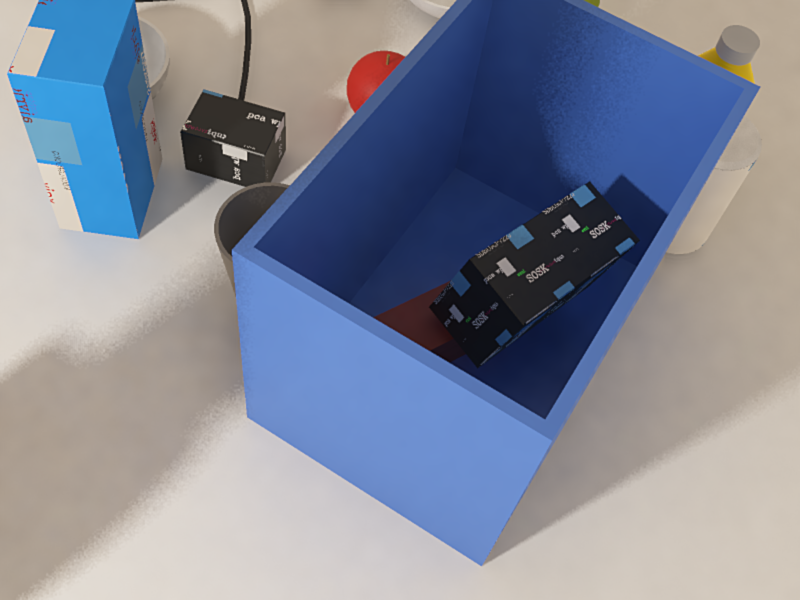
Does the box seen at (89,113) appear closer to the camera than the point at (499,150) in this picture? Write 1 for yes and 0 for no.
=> 1
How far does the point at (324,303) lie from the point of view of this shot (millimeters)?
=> 533
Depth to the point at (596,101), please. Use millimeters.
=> 724
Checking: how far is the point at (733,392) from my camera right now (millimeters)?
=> 782
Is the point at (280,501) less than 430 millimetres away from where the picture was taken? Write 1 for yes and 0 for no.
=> 0
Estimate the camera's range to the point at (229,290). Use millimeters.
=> 787
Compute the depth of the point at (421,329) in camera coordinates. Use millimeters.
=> 734
